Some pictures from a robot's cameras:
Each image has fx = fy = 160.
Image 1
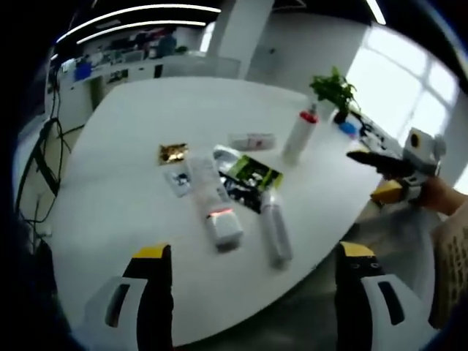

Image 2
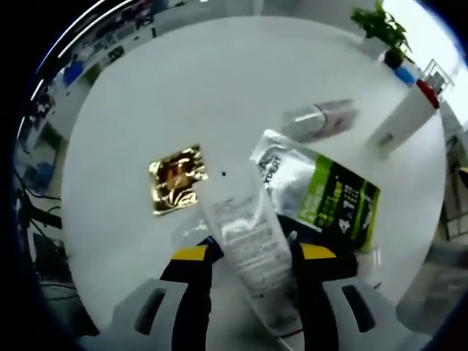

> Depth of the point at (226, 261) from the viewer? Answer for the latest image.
about 123 mm
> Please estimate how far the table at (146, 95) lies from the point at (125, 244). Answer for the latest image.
about 245 mm
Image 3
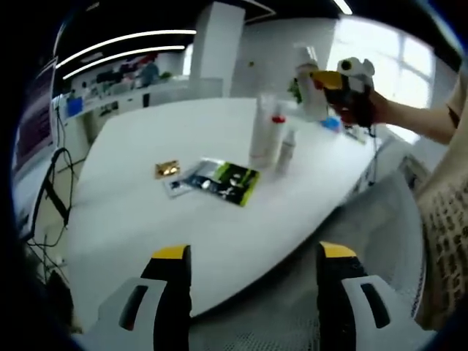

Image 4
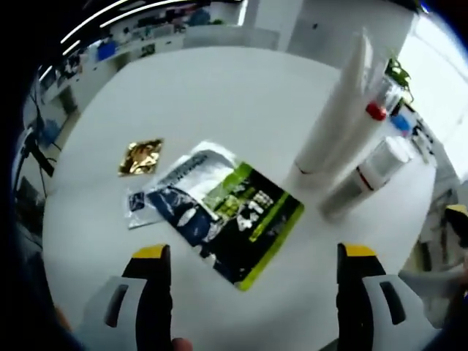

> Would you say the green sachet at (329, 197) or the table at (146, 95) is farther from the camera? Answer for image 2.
the table
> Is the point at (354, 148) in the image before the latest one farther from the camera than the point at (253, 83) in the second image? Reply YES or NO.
YES
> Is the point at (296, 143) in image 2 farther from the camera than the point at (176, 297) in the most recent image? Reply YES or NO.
YES
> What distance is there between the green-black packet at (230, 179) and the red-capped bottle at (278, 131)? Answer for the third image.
about 165 mm
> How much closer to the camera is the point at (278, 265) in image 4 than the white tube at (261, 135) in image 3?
208 mm
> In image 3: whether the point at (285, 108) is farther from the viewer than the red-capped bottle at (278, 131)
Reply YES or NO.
YES
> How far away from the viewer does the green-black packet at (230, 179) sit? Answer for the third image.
about 342 mm
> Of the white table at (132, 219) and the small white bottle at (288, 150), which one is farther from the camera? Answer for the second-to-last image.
the small white bottle
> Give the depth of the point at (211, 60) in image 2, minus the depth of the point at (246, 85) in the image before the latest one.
-2656 mm
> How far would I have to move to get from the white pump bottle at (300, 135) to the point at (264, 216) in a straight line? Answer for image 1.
about 196 mm
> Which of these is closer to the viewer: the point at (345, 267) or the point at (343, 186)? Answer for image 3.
the point at (345, 267)
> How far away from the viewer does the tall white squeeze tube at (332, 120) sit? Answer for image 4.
about 105 mm
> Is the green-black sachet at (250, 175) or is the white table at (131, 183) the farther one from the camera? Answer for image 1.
the green-black sachet
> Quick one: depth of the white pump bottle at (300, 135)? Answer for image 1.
about 317 mm
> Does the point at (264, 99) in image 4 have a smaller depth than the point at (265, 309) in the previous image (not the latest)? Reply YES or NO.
NO
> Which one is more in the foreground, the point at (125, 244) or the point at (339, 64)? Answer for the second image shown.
the point at (125, 244)
